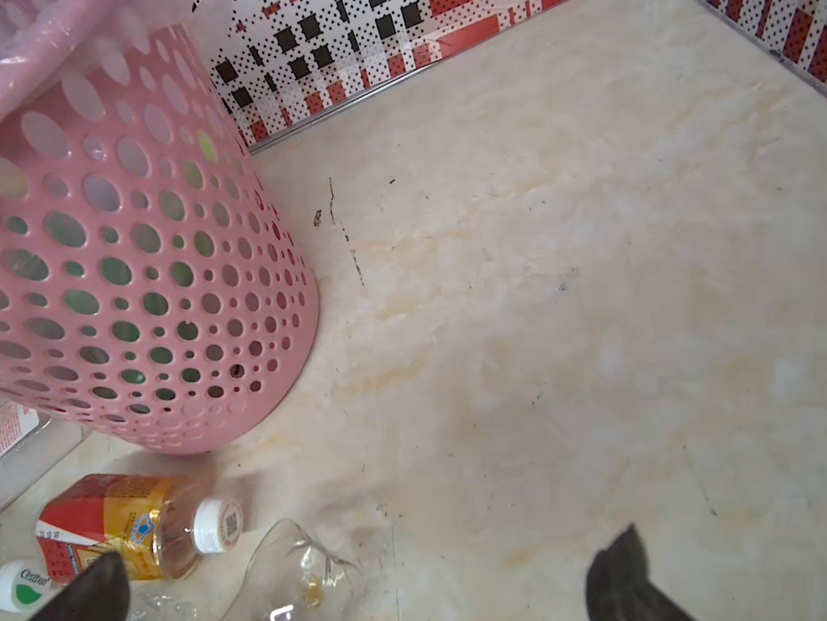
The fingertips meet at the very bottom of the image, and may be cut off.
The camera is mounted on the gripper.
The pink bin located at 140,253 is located 183mm from the end effector's fingertips.
